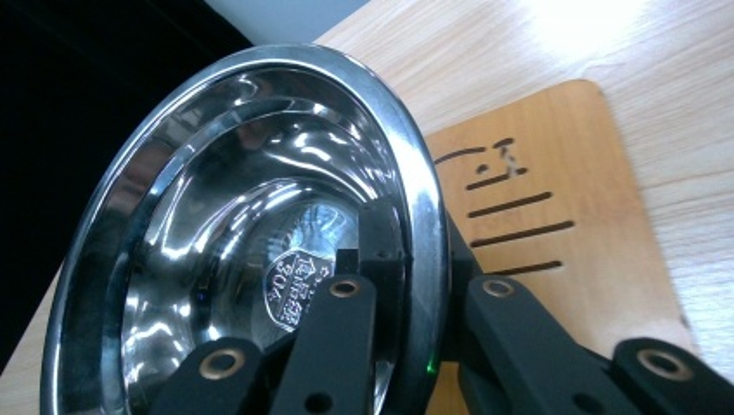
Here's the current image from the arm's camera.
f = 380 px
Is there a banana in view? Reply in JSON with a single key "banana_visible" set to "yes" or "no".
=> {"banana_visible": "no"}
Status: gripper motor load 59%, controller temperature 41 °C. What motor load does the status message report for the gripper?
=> The gripper motor load is reported as 59%.
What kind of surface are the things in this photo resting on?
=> They are on a pale surface with a wood-grain pattern.
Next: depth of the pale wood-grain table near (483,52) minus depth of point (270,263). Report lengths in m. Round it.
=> 0.04 m
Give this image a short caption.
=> Black gripper holding a shiny metal bowl
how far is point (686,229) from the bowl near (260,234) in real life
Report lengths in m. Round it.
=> 0.17 m
